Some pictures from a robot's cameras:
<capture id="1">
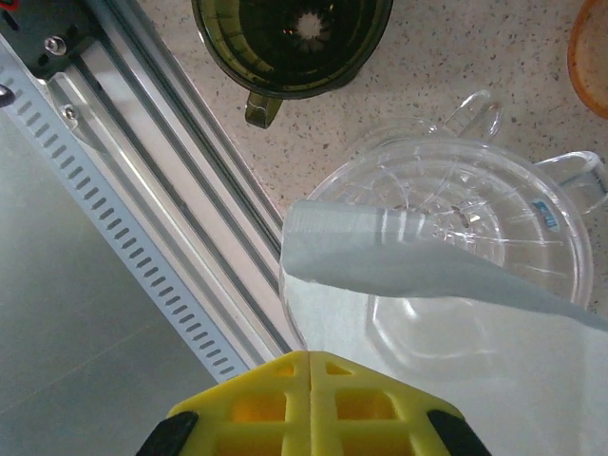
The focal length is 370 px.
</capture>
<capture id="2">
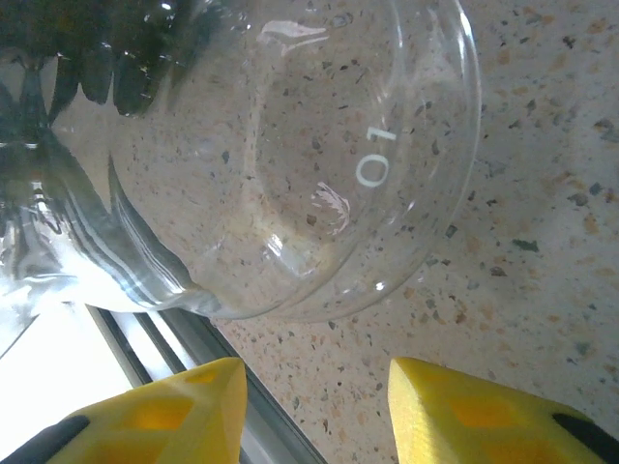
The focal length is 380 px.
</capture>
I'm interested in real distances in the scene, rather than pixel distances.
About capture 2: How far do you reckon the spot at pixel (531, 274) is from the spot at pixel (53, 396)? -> 369 mm.
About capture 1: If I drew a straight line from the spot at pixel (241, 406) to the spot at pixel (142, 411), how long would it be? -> 408 mm.
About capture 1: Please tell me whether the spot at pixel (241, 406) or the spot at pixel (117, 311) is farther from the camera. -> The spot at pixel (117, 311).
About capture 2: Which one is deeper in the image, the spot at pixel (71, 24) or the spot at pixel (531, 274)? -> The spot at pixel (71, 24).
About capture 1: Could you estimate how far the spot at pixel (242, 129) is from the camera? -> 295 mm.
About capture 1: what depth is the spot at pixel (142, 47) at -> 288 mm.
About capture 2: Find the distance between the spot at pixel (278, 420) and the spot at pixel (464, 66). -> 135 mm.
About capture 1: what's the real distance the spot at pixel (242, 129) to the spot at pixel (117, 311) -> 223 mm.
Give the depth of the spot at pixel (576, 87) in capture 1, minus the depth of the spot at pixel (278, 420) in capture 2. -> 107 mm.
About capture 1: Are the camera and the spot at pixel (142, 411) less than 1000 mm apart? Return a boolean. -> True
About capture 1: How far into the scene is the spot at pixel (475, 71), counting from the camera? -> 261 mm.
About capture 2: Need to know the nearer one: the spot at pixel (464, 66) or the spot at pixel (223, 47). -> The spot at pixel (464, 66).
